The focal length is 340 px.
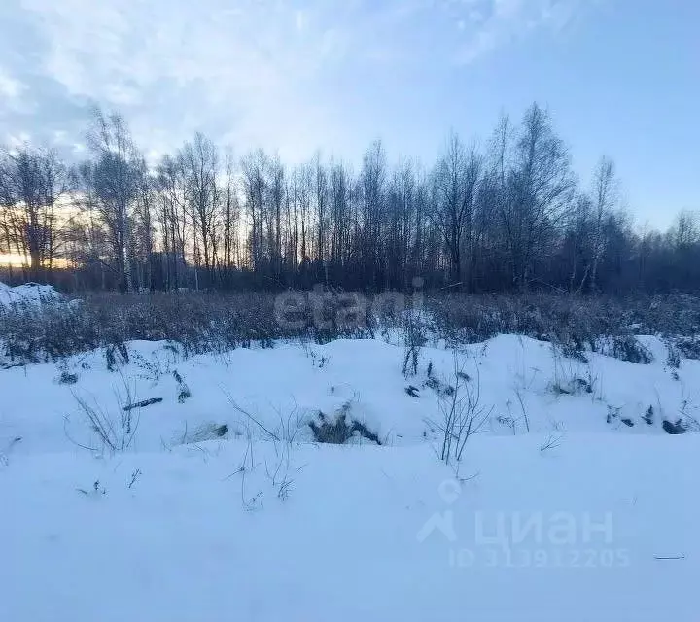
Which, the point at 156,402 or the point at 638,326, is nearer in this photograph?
the point at 156,402

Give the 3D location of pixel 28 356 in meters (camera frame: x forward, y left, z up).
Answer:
(6.64, 6.29, -0.88)

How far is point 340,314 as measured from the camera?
923 cm

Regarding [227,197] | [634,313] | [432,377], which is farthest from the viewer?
[227,197]

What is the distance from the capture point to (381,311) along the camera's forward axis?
1066 centimetres

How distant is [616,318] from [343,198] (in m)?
20.5

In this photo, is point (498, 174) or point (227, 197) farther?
point (227, 197)

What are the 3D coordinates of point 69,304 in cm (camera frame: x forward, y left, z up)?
(1184, 978, 22)

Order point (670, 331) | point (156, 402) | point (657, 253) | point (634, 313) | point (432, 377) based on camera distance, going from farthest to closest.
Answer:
point (657, 253), point (634, 313), point (670, 331), point (432, 377), point (156, 402)

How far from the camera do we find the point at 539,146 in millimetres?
19453

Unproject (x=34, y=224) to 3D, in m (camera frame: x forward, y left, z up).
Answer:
(25.41, 23.62, 6.44)

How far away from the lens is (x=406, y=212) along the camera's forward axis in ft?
83.1

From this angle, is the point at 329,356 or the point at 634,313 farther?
the point at 634,313

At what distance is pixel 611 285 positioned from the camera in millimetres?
23484

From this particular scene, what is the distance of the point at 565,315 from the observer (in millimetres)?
9234

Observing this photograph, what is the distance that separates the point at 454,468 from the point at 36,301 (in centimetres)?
1650

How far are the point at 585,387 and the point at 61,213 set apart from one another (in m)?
34.8

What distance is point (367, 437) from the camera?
4.09m

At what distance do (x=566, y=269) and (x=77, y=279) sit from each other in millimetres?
40416

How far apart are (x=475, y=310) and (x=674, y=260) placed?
33764 millimetres

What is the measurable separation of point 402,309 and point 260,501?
9349mm

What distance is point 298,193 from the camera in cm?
2794

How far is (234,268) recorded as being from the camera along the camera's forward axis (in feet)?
93.7
